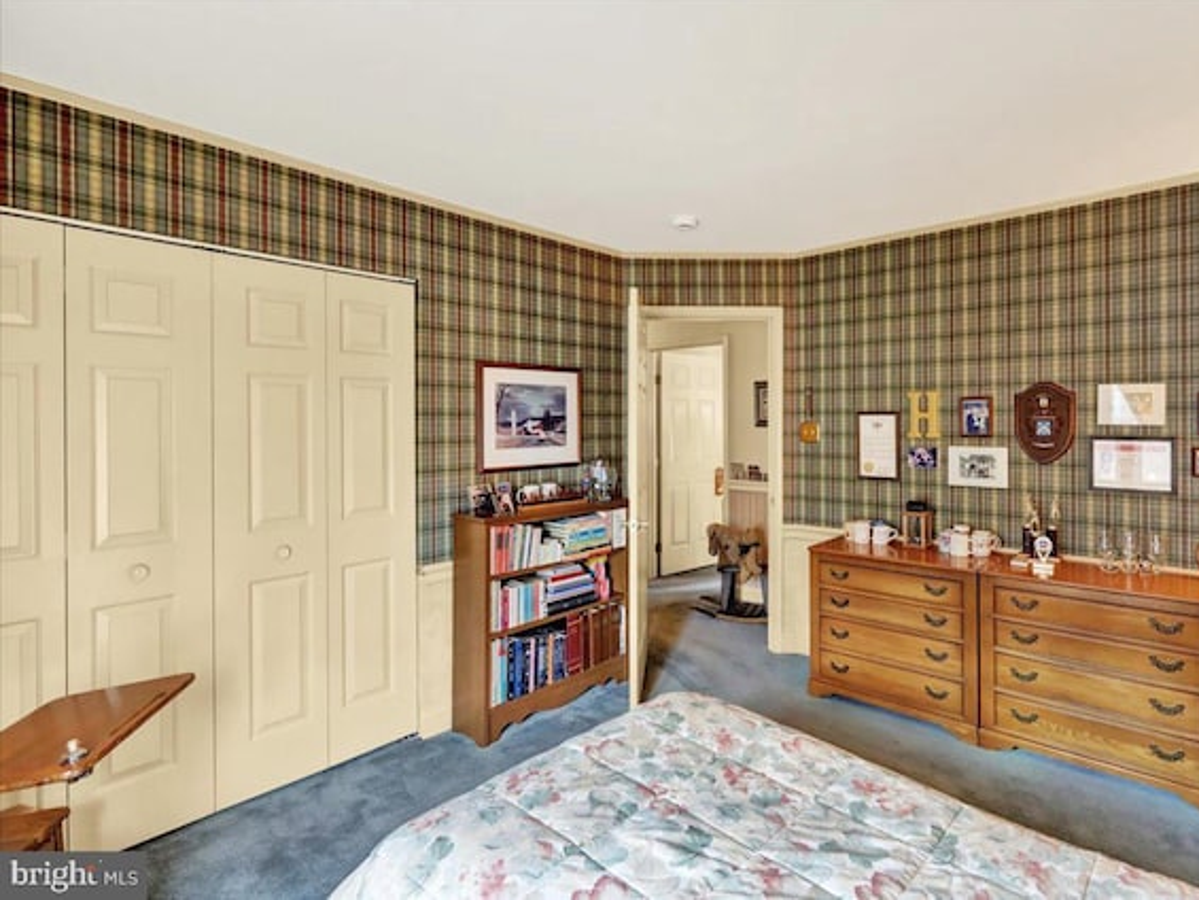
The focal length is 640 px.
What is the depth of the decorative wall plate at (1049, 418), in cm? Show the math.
Endpoints: (1045, 381), (1045, 465)
Actual size ≈ 40.3 cm
Size in pixels = 465 − 381 = 84 px
Distance from the camera = focal length × actual size ÷ size in pixels = 640 × 40.3 ÷ 84 = 307.0 cm
